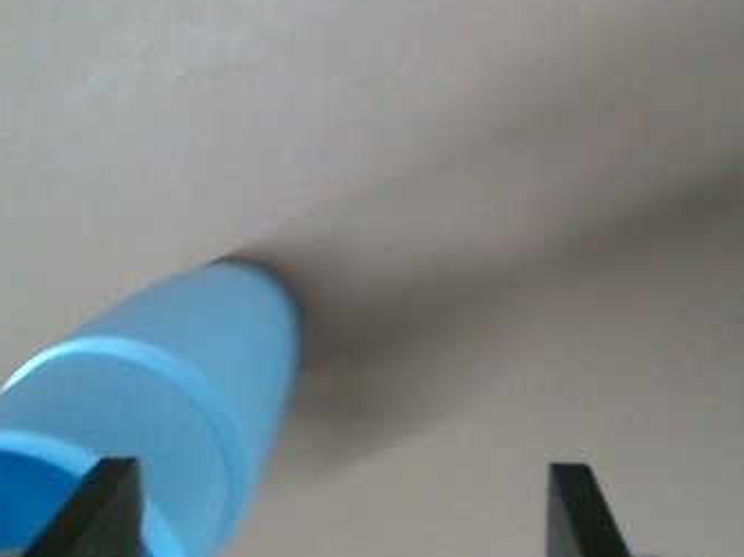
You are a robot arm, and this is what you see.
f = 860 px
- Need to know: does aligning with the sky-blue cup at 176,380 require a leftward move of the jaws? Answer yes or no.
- yes
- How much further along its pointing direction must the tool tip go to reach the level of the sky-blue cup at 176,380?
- The sky-blue cup at 176,380 is 7.5 centimetres ahead.
